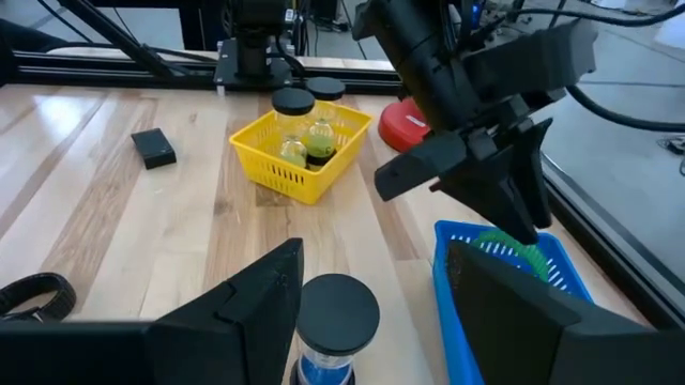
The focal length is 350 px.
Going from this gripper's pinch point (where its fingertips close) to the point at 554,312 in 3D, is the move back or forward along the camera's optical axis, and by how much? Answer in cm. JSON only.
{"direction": "back", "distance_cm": 4.7}

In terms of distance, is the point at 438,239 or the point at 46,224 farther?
the point at 46,224

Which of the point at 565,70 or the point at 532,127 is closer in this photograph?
the point at 565,70

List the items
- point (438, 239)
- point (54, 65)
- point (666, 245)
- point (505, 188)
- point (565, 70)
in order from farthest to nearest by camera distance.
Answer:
point (666, 245), point (54, 65), point (438, 239), point (505, 188), point (565, 70)

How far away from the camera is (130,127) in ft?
1.525

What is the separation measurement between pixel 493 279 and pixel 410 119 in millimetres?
463

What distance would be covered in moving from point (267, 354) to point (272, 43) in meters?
0.590

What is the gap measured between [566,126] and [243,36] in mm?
2877

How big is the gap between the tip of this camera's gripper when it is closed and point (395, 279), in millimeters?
228

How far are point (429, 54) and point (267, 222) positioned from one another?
225 mm

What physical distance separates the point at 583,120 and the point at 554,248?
3136 mm

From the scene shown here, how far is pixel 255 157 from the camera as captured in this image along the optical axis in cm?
37.2

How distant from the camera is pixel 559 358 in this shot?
59 mm

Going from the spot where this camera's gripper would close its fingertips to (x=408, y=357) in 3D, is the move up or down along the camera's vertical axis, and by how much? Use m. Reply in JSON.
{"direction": "down", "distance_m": 0.108}

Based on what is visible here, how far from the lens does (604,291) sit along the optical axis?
1.120 feet

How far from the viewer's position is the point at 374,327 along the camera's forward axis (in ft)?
0.585

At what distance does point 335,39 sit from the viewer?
3395mm

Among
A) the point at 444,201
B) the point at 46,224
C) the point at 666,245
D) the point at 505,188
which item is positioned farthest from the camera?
the point at 666,245

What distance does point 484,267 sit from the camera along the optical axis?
84 mm

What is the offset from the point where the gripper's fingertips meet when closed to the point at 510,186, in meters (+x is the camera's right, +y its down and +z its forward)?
(0.100, -0.025, 0.121)

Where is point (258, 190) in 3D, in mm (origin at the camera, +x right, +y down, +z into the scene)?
(-97, -5, 397)

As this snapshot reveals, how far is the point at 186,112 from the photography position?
512 millimetres

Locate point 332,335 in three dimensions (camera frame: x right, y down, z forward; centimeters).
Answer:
(-0.5, 7.0, 17.3)

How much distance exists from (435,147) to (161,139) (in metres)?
0.362

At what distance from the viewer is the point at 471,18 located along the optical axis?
221mm

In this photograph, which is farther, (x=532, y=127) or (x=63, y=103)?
(x=63, y=103)

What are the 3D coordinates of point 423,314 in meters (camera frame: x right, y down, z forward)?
(0.069, 0.103, 0.300)
